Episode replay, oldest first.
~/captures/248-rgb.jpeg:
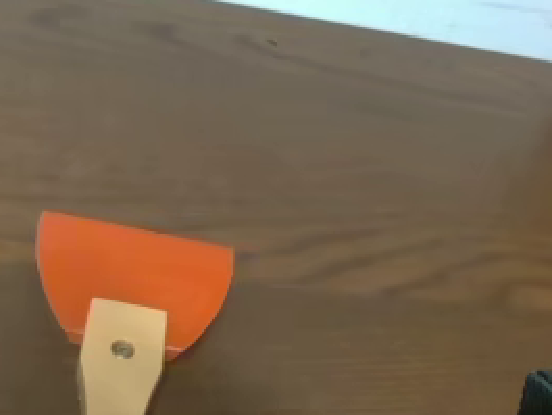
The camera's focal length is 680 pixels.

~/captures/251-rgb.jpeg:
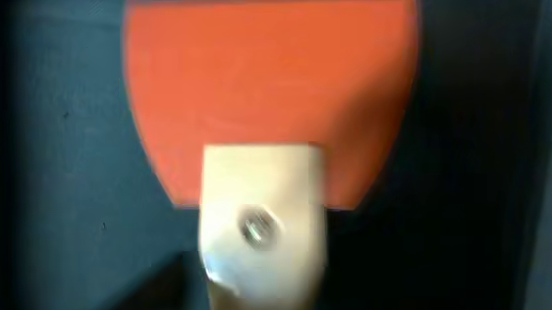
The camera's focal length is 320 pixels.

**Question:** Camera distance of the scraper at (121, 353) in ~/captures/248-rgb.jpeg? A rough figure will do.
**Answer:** Somewhere near 281 millimetres.

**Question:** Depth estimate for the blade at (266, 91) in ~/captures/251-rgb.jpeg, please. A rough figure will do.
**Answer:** The blade at (266, 91) in ~/captures/251-rgb.jpeg sits about 84 millimetres away.

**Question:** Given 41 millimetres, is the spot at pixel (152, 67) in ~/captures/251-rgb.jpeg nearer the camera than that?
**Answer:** No.

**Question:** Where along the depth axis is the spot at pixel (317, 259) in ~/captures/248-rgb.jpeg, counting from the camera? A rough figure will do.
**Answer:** Maybe 383 millimetres.

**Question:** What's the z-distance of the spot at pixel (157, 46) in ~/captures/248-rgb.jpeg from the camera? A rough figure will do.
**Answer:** Estimated at 514 millimetres.

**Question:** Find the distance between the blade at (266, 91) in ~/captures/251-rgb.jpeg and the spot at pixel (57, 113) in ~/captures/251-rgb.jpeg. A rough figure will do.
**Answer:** It comes to 87 millimetres.

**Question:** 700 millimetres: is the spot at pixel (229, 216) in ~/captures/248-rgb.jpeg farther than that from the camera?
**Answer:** No.

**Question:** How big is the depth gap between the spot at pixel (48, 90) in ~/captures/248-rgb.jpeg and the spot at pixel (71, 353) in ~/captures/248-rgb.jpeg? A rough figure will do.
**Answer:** Depth difference is 141 millimetres.

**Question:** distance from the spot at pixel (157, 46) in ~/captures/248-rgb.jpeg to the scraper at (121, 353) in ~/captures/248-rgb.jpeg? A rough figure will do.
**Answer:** The distance is about 300 millimetres.

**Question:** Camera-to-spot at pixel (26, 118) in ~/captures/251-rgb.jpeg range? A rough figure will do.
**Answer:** That's 117 millimetres.

